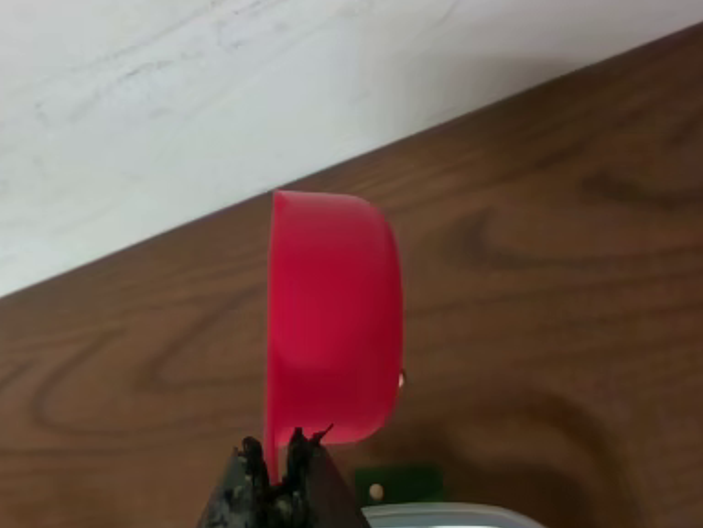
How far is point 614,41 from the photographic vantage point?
351mm

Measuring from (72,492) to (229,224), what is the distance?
218 mm

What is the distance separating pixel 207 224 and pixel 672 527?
317 millimetres

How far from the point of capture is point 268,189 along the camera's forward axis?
41.1 centimetres

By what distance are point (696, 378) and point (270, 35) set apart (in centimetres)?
25.6

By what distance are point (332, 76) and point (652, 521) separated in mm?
263

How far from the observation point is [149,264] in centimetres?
42.7

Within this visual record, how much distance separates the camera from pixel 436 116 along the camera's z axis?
1.237 ft

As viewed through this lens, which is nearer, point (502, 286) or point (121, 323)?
point (502, 286)

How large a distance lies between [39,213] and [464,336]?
283mm

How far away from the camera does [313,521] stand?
69 millimetres

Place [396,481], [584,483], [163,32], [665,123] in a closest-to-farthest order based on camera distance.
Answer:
1. [163,32]
2. [584,483]
3. [396,481]
4. [665,123]

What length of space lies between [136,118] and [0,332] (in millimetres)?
265

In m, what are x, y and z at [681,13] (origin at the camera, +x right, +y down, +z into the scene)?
(0.171, -0.131, 0.343)

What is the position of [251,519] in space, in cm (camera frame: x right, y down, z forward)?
(-1.3, 3.2, 7.3)

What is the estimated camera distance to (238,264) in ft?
1.31

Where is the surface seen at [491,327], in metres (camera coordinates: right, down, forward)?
(0.074, 0.034, 0.334)

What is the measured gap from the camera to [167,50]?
0.918 ft

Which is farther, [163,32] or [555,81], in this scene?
[555,81]

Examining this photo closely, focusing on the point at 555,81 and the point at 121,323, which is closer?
the point at 555,81

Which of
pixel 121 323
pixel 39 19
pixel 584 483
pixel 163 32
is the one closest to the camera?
pixel 39 19

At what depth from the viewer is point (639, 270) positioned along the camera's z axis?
320 mm

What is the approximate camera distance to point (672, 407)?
0.971 ft
